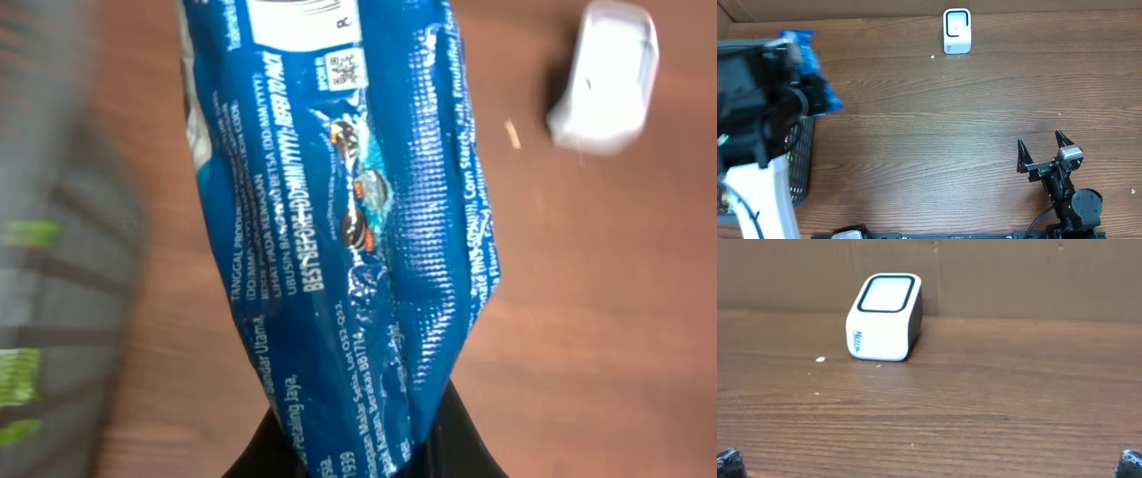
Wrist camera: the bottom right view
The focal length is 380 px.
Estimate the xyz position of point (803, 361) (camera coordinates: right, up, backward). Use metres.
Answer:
(-0.181, -0.004, -0.550)

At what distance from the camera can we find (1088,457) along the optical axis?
0.352m

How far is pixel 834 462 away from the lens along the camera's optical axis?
14.54 inches

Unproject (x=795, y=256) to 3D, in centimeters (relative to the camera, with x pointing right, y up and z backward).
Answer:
(-24.6, 18.9, -68.7)

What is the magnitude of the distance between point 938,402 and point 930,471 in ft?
0.344

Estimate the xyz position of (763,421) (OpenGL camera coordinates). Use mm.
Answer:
(-188, -70, -433)

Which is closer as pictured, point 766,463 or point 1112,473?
point 1112,473

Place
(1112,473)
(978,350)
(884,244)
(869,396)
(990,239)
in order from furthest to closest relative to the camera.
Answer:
(884,244)
(990,239)
(978,350)
(869,396)
(1112,473)

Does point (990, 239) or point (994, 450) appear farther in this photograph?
point (990, 239)

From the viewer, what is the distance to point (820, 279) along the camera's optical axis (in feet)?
2.285

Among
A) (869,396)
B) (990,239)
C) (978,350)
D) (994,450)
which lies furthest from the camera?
(990,239)

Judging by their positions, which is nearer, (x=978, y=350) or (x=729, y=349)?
(x=978, y=350)

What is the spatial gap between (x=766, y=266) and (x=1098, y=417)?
627mm

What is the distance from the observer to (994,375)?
48.4 centimetres

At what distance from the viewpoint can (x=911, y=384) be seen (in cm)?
47.8

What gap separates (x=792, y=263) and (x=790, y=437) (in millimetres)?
405

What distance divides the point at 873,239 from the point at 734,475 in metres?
0.593

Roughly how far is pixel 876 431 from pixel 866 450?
2.9 cm

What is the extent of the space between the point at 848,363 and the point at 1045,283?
0.331 metres

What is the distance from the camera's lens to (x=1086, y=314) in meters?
0.607

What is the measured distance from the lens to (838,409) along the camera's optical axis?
0.443 metres

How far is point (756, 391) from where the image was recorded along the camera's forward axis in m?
0.489

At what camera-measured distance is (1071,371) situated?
0.480 meters
